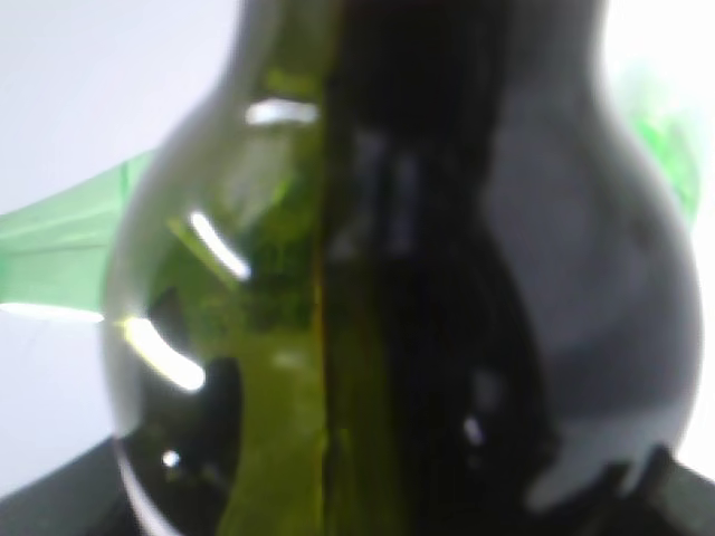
point (x=35, y=510) or point (x=1, y=104) nearer to camera
Answer in JSON. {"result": "point (x=35, y=510)"}
Compute the depth of point (x=675, y=482) in camera coordinates. Give it in mm. Answer in JSON. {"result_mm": 74}
how far away is point (x=1, y=104) from point (x=118, y=453)
Give it in mm. Answer in JSON. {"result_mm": 339}
If I drew a straight line from point (x=678, y=500) to point (x=35, y=510), how long would it be? Give it in mm. Answer in JSON. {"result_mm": 77}
Distance of point (x=77, y=517) from the lens? Give it in mm. Answer in JSON. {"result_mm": 63}
